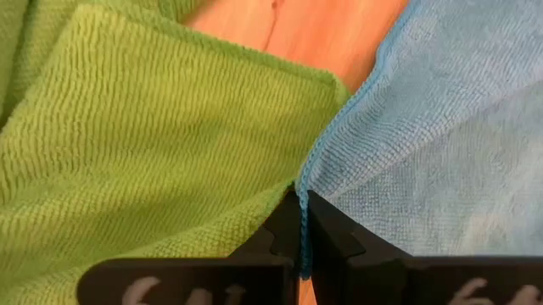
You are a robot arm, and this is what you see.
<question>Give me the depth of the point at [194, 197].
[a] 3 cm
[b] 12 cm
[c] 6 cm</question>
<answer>b</answer>
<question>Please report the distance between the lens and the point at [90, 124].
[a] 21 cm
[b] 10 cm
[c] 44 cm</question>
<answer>b</answer>
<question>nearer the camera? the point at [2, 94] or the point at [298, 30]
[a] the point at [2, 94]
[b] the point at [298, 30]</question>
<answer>a</answer>
